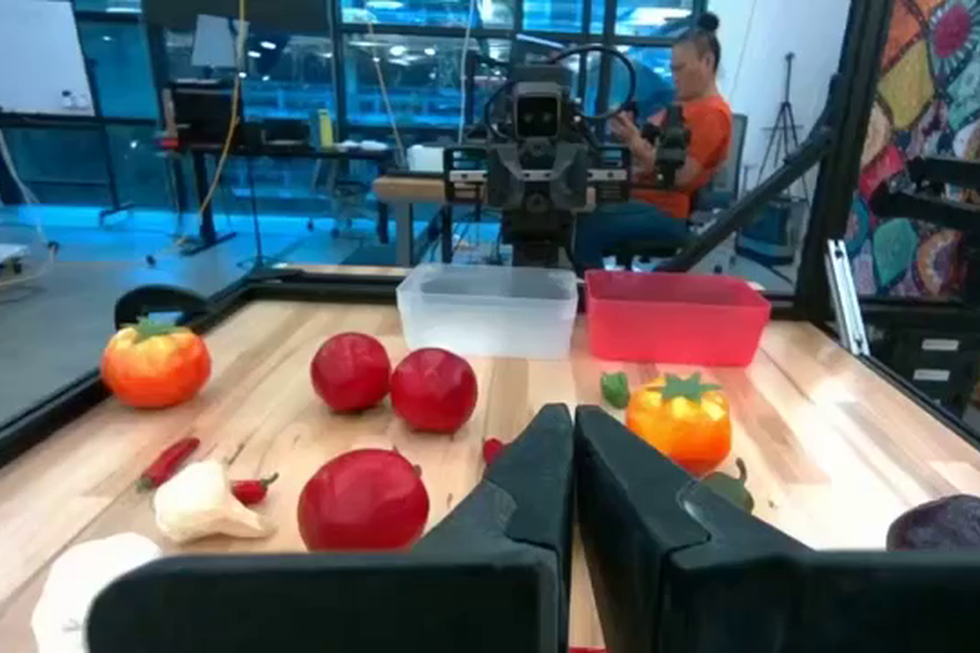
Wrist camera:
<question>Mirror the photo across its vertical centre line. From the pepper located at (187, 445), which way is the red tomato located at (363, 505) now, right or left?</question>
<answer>left</answer>
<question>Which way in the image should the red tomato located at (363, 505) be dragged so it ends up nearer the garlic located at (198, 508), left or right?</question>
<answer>left</answer>
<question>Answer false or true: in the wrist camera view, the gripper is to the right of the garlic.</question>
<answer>true</answer>
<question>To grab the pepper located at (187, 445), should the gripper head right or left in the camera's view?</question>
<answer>left</answer>
